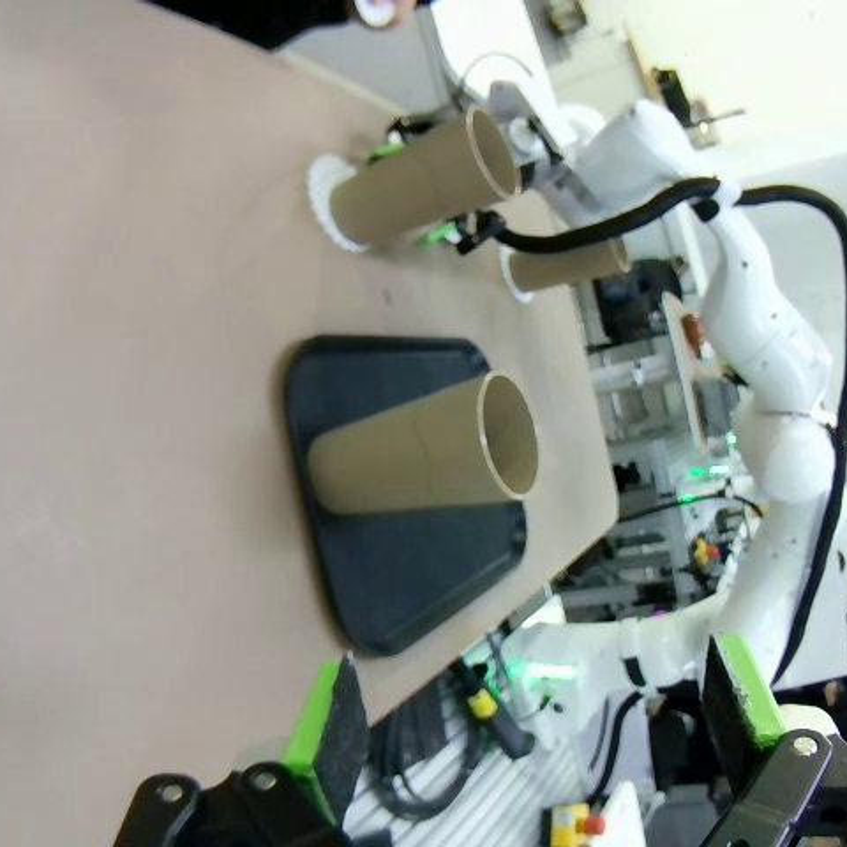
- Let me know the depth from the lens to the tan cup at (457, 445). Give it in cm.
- approximately 39.2 cm
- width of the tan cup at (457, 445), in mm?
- approximately 72 mm
